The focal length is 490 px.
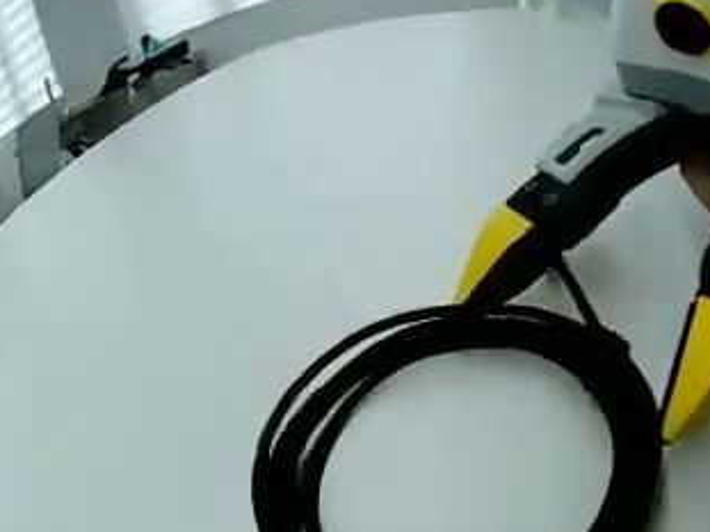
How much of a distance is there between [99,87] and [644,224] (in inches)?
115.47

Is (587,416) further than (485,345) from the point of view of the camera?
No

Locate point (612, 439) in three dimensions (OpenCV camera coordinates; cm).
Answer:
(8.3, 5.5, 13.3)

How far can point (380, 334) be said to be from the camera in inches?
8.28

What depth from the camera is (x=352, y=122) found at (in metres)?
0.484

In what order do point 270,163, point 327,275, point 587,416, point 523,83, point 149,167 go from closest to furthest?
point 587,416
point 327,275
point 270,163
point 523,83
point 149,167

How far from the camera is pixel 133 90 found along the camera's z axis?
6.102 feet

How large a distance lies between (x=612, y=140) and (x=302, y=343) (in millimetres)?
163

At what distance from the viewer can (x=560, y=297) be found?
0.203m

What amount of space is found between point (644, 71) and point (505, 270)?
0.331 feet

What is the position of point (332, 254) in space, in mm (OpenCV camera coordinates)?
(-13, -7, 277)

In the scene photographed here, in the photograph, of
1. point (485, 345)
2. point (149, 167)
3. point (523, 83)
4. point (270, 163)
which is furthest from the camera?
point (149, 167)

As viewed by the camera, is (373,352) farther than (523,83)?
No

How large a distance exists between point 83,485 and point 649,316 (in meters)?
0.272

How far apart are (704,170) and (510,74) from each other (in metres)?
0.423

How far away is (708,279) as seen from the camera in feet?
0.400

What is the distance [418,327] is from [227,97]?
78.8 cm

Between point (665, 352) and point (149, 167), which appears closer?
point (665, 352)

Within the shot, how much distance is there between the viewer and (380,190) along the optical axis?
13.07 inches

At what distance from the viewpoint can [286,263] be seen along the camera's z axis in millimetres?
284

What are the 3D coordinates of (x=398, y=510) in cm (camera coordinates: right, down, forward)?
(1.2, 7.8, 14.1)

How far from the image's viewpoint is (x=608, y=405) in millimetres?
143

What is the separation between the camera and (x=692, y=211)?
238 millimetres
